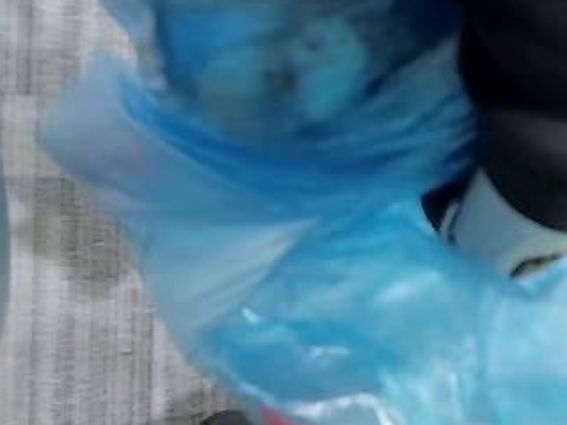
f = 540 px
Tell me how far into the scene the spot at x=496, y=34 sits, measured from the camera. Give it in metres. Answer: 0.06 m
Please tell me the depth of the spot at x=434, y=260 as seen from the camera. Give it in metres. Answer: 0.09 m
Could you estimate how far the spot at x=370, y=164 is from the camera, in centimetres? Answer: 9 cm
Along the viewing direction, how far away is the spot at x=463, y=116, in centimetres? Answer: 7 cm
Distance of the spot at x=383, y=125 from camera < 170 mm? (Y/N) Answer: Y
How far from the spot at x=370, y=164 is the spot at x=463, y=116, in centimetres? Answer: 2 cm
